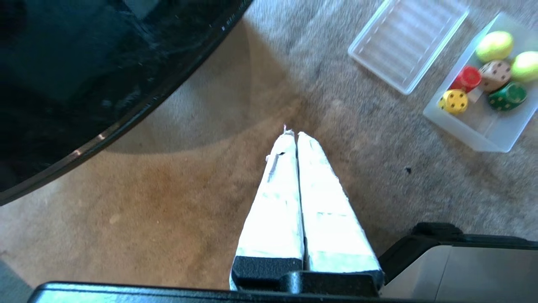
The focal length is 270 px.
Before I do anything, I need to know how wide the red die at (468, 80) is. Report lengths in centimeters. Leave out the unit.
4.7
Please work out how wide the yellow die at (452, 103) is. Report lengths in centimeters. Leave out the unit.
5.8
